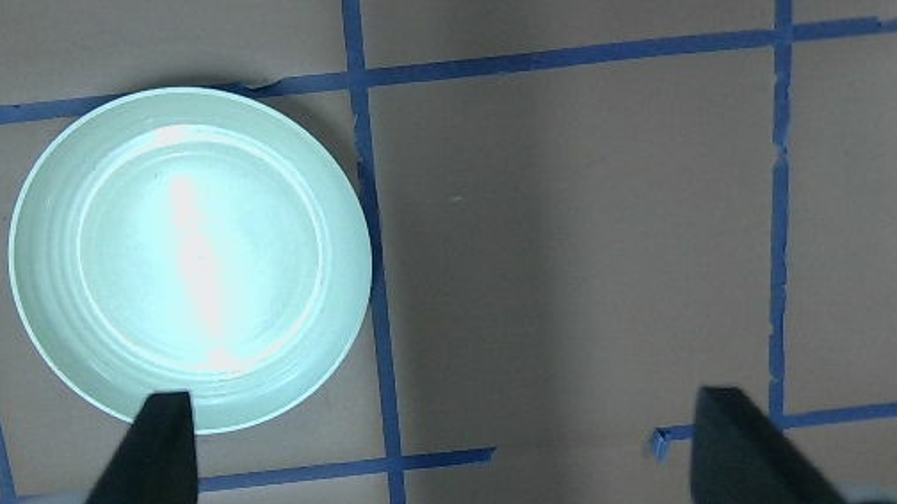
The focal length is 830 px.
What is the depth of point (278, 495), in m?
0.518
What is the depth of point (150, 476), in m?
0.118
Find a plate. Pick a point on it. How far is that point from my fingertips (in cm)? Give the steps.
Where the fingertips would meet: pixel (442, 413), depth ≈ 15.9 cm
Plate: pixel (187, 235), depth ≈ 47.1 cm
Forward = object depth − fingertip depth = 47.1 − 15.9 = 31.2 cm
Right of the fingertips ≈ -12.1 cm
Down from the fingertips ≈ -2.5 cm
Distance = √(forward² + right² + down²) = √(31.2² + (-12.1)² + (-2.5)²) = 33.6 cm
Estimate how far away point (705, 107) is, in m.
0.472
